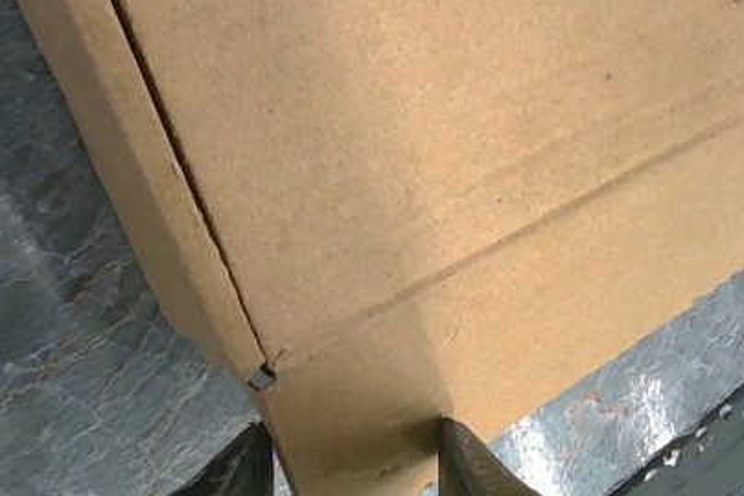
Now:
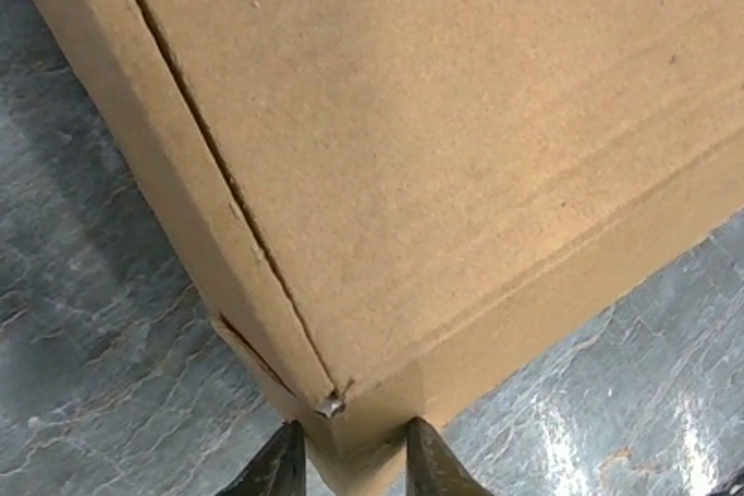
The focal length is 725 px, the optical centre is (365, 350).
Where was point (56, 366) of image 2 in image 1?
[28, 310]
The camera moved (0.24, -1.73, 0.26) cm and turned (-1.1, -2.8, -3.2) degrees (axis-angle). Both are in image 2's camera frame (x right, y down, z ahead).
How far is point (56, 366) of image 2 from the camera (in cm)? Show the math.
Match in image 1: (28, 310)
Lens distortion: small
With the camera's turn undone = (28, 310) rotated by (1.1, 2.8, 3.2) degrees = (73, 280)
Shift in y = 280 − 366 = -86 px
Pixels from centre = 280 − 350 = -70 px
Depth = (focal length × move down − pixels from centre × move ahead) / shift = (725 × (-1.73) − (-70) × 0.26) / (-86) = (-1254.25 − (-18.2)) / (-86) = -1236.05 / (-86) = 14.4 cm
